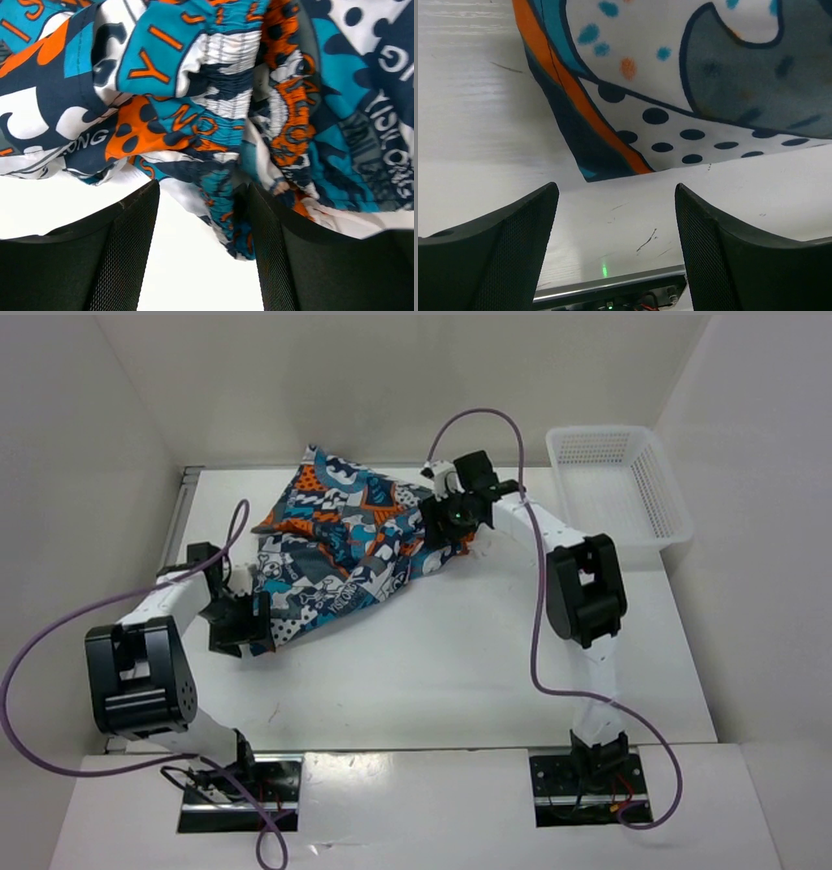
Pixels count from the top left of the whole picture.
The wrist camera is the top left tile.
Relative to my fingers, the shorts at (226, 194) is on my right.
